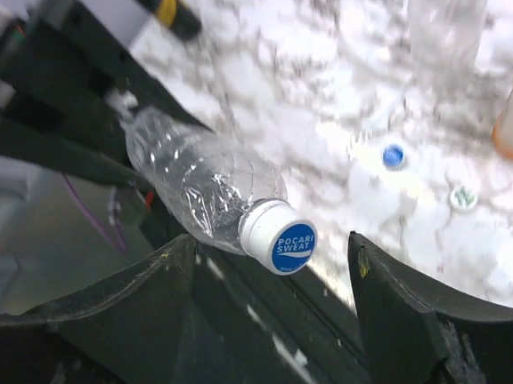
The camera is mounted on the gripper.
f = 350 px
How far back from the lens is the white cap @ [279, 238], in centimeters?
Looks like 14.9 cm.

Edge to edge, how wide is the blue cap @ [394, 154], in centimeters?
Roughly 2.6 cm.

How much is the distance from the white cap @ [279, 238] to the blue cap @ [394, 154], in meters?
~0.322 m

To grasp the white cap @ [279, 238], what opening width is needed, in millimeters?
It measures about 35 mm.

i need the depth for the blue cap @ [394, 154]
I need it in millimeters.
It's 431 mm away.

